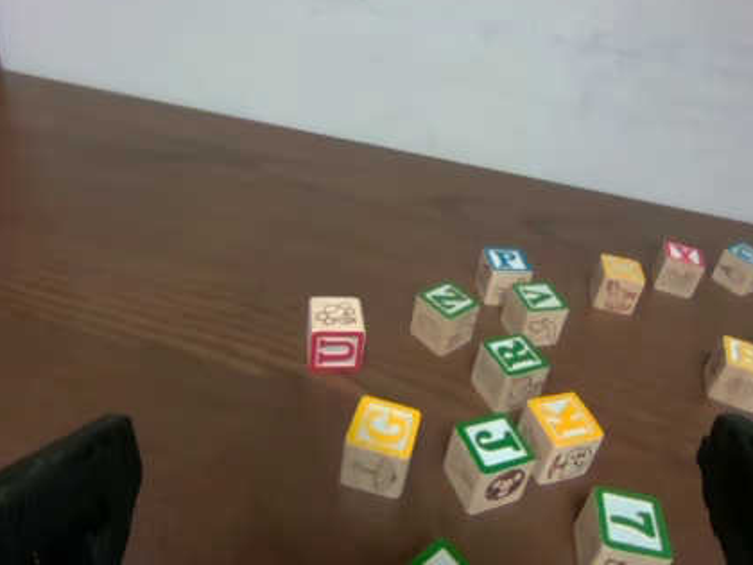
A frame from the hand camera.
How far is the cube @ (562,431) laterally from where the fingertips are, in inches? Spell it out. Answer: right: three inches
How far is the fingertip position from the wooden block @ (621,528), in inches? Spell it out. Answer: eight inches
if the hand moves 10 inches straight ahead, does it still fall short of the cube @ (562,431)
(Y/N) Answer: N
